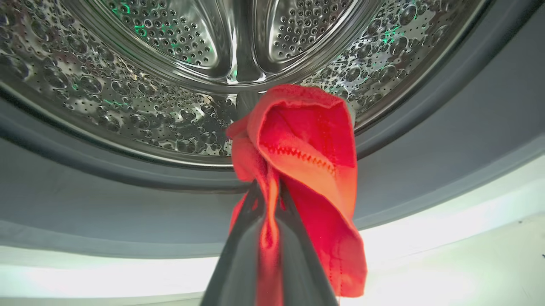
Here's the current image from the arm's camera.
How far does pixel (x=107, y=177) lie from the point of view of this shot? Give it in millimetres. Tell me briefly. Roughly 160 millimeters.
How far does pixel (x=140, y=179) lie from the point of view of this shot? Give it in millimetres. Answer in a sentence. Its depth is about 174 millimeters.
What's the straight distance from pixel (x=107, y=177) over to pixel (x=140, y=179)? Give it in millimetres. Tell me briefly. approx 22 millimeters
